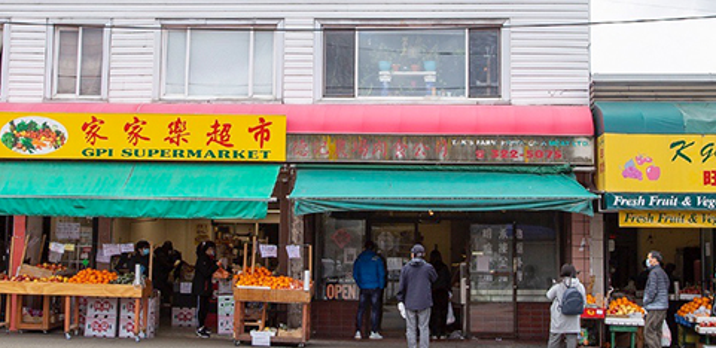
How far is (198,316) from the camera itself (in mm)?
14076

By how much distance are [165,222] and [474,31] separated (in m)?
8.68

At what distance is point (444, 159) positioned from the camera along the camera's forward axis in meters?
13.5

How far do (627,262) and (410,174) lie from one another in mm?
6452

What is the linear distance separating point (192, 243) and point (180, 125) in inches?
220

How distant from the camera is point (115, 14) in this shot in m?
14.6

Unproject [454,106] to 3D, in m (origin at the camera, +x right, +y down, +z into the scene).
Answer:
(1.74, -1.22, 14.07)

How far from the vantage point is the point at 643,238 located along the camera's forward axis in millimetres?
17149

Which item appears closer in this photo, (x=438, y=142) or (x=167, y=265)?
(x=438, y=142)

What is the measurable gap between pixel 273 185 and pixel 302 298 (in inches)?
75.8

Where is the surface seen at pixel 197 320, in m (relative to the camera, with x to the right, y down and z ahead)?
(-2.96, 2.70, 14.43)

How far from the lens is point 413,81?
14507mm

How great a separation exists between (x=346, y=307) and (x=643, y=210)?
5.41 metres

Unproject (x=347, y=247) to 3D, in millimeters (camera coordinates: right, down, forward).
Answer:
(-193, 1367, 14493)

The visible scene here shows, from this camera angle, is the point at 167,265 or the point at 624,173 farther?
the point at 167,265

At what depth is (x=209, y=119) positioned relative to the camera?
13.6 m

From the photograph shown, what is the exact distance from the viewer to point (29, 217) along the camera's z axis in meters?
14.6

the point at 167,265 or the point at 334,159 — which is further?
the point at 167,265

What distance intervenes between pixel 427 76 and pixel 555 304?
5.03 metres

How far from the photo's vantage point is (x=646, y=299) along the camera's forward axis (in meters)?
11.8

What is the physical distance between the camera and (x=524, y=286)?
14133 mm
